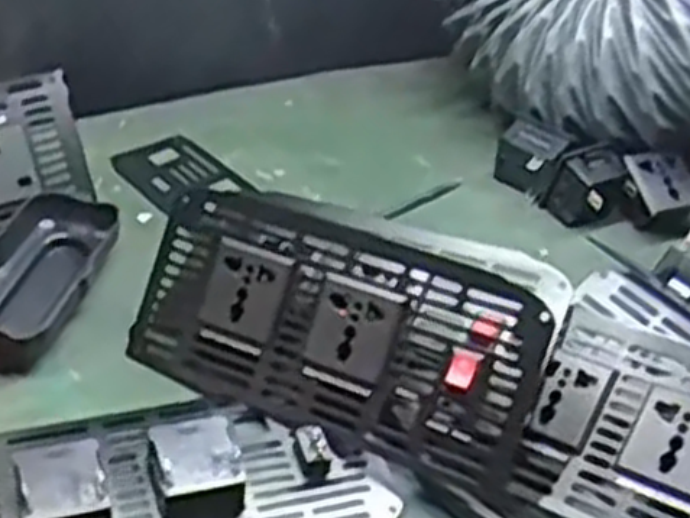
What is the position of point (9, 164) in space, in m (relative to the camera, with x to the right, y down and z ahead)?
(-0.179, -0.051, 0.582)

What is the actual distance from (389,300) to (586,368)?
9.2 cm

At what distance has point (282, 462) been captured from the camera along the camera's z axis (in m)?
0.485

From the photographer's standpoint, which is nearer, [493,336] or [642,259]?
[493,336]

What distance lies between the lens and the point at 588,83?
64.5 cm

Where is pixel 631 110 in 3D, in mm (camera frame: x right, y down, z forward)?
(164, -85, 643)

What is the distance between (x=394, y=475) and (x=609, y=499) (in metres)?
0.091

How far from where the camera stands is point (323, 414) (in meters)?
0.496

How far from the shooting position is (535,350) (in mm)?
469

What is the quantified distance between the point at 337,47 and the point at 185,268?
0.863ft

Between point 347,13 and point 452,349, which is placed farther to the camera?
point 347,13

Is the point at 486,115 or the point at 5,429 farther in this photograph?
the point at 486,115

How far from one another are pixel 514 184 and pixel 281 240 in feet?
0.704

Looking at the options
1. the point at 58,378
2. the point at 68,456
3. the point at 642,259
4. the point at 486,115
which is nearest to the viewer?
the point at 68,456

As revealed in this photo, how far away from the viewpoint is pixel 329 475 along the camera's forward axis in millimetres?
485

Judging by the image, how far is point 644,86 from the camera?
63.1 centimetres

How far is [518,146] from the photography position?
66.2 centimetres

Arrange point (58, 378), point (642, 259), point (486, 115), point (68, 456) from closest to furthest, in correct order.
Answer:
point (68, 456), point (58, 378), point (642, 259), point (486, 115)

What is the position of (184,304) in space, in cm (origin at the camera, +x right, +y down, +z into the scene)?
(-7.6, 2.2, 52.2)

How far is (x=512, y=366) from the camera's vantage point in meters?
0.476

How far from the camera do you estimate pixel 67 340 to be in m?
0.533

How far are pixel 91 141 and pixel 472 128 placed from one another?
24.0 cm

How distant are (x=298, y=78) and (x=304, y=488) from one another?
335 mm
